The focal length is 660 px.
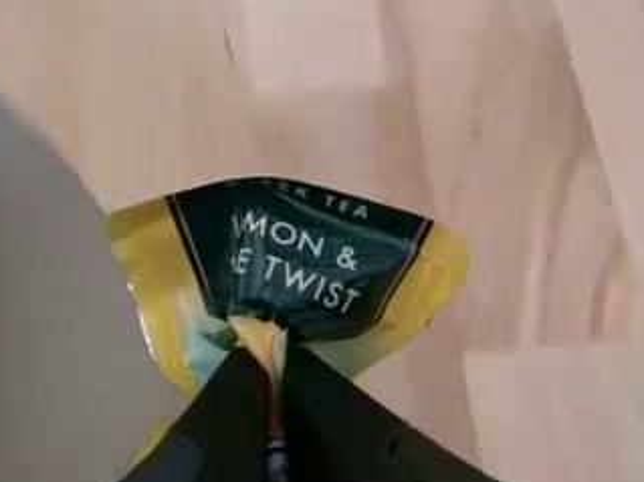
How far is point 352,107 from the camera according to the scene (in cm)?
19.1

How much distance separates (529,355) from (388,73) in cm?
8.7

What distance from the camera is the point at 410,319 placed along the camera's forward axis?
4.16 inches

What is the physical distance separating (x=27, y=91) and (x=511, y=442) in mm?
164

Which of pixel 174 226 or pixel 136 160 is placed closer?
pixel 174 226

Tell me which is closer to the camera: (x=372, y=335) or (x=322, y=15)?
(x=372, y=335)

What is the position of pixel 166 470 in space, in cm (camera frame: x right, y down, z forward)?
(-1.6, 2.3, 6.3)

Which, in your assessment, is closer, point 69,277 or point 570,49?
point 69,277

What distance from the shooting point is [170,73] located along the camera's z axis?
0.192 metres

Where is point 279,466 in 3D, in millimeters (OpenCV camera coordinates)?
(-6, 32, 92)

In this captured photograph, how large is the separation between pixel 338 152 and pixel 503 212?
0.046 metres

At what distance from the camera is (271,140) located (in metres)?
0.186

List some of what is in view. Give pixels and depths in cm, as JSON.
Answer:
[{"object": "yellow-green sachet", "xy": [293, 273], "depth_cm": 10.2}]

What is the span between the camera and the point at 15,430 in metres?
0.150

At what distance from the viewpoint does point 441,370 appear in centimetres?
16.5

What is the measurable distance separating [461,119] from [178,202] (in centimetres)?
11.1

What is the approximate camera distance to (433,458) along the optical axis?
0.069 m

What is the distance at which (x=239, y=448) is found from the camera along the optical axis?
0.069 meters
